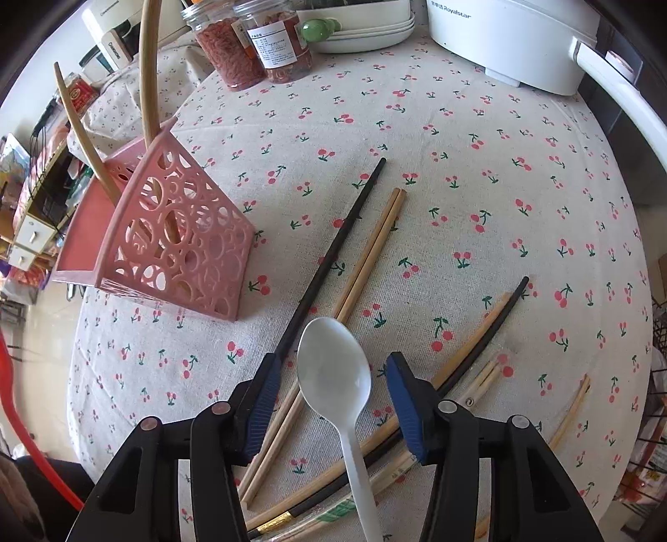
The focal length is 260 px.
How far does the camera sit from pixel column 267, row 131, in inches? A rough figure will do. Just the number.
8

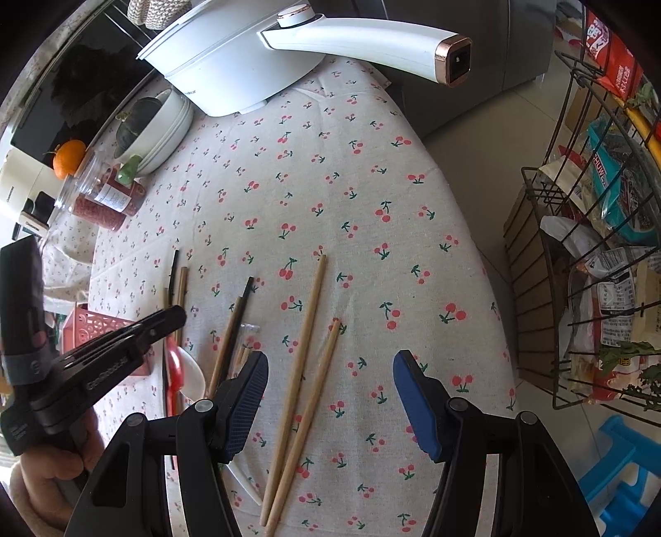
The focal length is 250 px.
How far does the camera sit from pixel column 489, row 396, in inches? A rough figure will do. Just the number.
5

